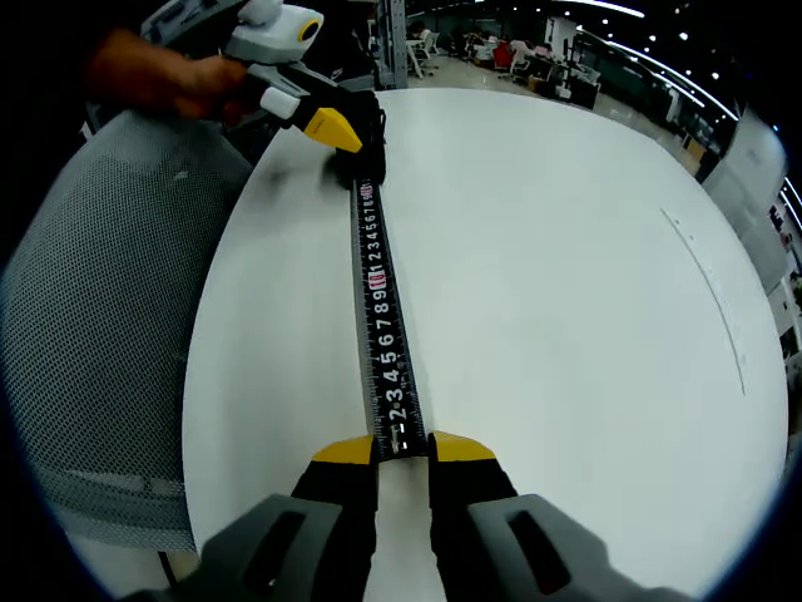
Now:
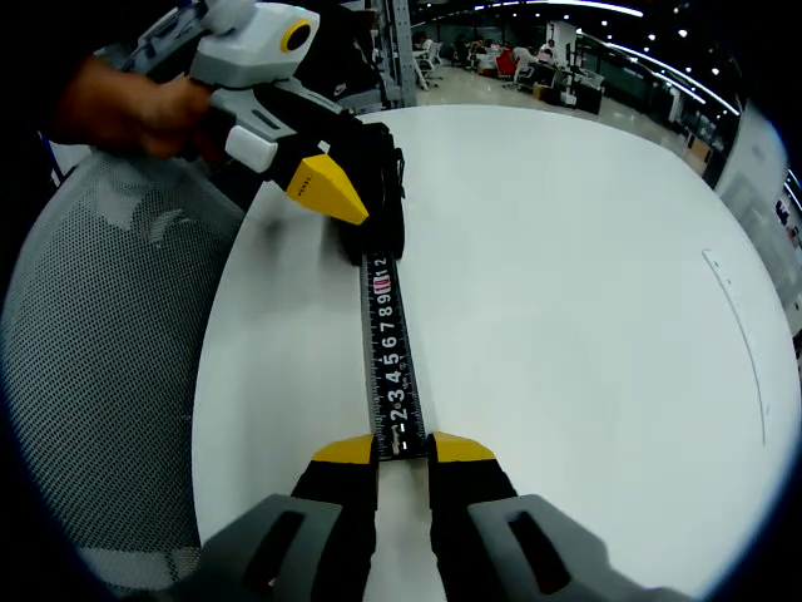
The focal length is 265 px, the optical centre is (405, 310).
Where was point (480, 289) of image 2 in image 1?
[438, 208]
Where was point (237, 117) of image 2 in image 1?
[271, 82]
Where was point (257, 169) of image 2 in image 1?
[284, 116]
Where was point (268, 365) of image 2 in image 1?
[270, 262]
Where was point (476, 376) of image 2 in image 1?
[431, 261]
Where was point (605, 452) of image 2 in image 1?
[550, 331]
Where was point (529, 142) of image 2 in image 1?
[500, 118]
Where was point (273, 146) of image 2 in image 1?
[297, 100]
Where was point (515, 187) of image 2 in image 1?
[478, 148]
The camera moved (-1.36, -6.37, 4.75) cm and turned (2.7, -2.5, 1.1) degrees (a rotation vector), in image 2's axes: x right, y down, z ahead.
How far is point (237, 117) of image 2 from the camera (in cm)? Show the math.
In image 1: (271, 82)
Lens distortion: too large to triangulate
Depth: about 9.5 cm
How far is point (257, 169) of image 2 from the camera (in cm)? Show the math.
In image 1: (284, 116)
Lens distortion: too large to triangulate
Depth: about 11.4 cm
